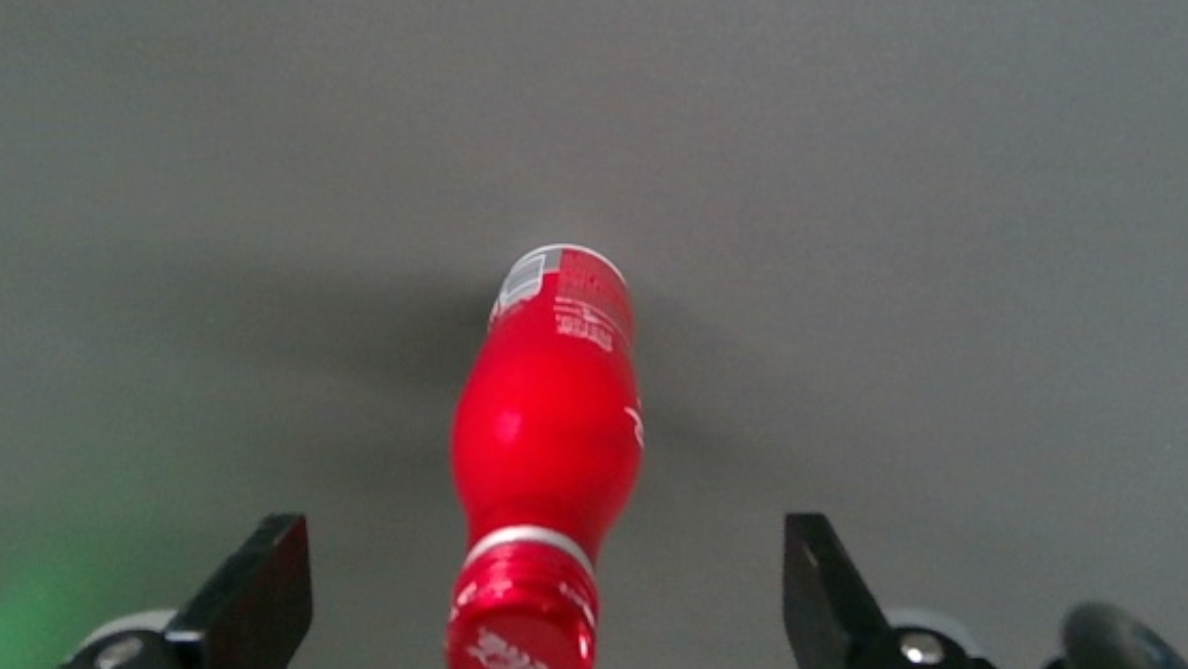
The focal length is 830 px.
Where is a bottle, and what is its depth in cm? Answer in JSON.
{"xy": [548, 439], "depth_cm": 19.7}
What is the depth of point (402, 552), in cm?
36.4
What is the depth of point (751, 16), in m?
0.304
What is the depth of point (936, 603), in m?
0.378
